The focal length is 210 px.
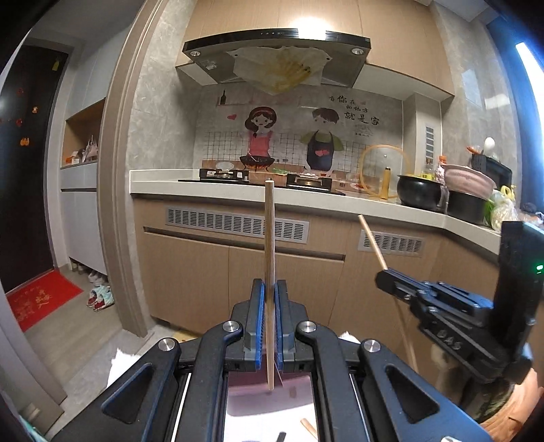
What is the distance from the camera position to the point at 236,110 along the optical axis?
1204mm

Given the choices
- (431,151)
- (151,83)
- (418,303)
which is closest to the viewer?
(418,303)

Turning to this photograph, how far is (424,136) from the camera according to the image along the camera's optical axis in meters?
0.869

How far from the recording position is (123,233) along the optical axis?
789mm

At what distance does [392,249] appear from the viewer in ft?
2.314

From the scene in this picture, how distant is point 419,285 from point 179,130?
53.22 inches

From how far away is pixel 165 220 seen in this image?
829mm

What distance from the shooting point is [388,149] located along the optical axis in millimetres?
1081

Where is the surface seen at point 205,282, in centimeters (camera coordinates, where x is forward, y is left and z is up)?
(87.0, 28.7, -22.5)

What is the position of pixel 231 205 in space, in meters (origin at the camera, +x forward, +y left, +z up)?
(0.763, 0.148, 0.094)

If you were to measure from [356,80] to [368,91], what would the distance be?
0.159 m

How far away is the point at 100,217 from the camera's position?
0.744 meters

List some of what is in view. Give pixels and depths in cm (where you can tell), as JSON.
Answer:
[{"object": "red mat", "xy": [37, 302]}, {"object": "wooden chopstick", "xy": [270, 245]}, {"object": "kitchen counter", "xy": [306, 201], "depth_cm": 69.0}, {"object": "white towel", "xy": [119, 360]}, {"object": "purple utensil holder", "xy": [258, 390]}, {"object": "black pot", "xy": [420, 193], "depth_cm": 69.5}]

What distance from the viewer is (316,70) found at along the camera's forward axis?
0.869m

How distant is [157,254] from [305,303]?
70.6cm

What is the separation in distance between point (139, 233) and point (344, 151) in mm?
1233

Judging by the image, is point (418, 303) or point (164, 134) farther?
point (164, 134)

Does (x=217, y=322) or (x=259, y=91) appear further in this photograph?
(x=259, y=91)
